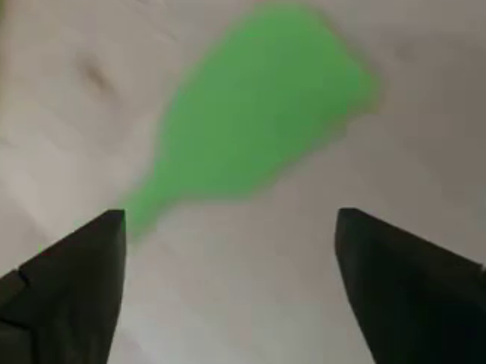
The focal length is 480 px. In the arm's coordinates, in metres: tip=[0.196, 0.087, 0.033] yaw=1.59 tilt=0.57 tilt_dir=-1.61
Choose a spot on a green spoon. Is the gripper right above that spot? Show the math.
Green spoon: at (277, 86)
Going straight down, the gripper lands at: (285, 178)
Gap right in the picture ≈ -0.003 m
Gap up in the picture ≈ 0.026 m
Picture right, in the arm's axes = (cos(yaw), sin(yaw)) = (cos(1.59), sin(1.59)) = (-0.019, 1.000)
Picture up, in the arm's axes = (-sin(yaw), cos(yaw)) = (-1.000, -0.019)
Move = gap right × picture right + gap up × picture up = -0.003 × (-0.019, 1.000) + 0.026 × (-1.000, -0.019) = (-0.026, -0.003) m
New position = tip + move = (0.196, 0.087) + (-0.026, -0.003) = (0.170, 0.084) m
Distance to move = √((-0.026)² + (-0.003)²) = 0.026 m
Lined up (within 0.02 m)? 0.026 ≥ 0.02, so no
